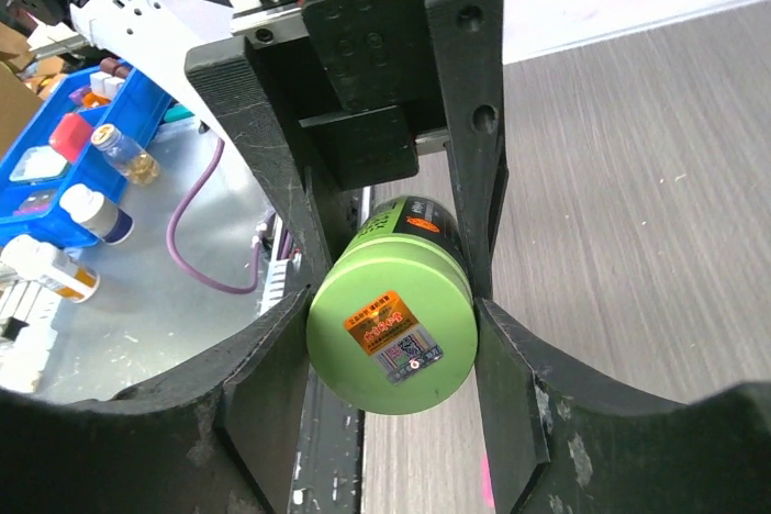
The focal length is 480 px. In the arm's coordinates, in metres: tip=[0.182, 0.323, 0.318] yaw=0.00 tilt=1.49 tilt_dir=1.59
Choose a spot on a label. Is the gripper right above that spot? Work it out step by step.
Label: pixel (395, 341)
Where the gripper would land: (495, 474)
Error right in the picture ≈ 0.004 m
Error up in the picture ≈ -0.016 m (as if seen from straight overhead; perspective puts the point's pixel above the landing spot)
Picture right, in the arm's axes = (cos(yaw), sin(yaw)) = (cos(0.00), sin(0.00)) = (1.000, 0.000)
Picture up, in the arm's axes = (-sin(yaw), cos(yaw)) = (0.000, 1.000)
Move = error right × picture right + error up × picture up = 0.004 × (1.000, 0.000) + (-0.016) × (0.000, 1.000) = (0.004, -0.016) m
Target = tip + move = (0.182, 0.323) + (0.004, -0.016) = (0.186, 0.307) m
Length of the move = √(0.004² + (-0.016)²) = 0.016 m
Lined up (within 0.02 m)? 0.016 < 0.02, so yes
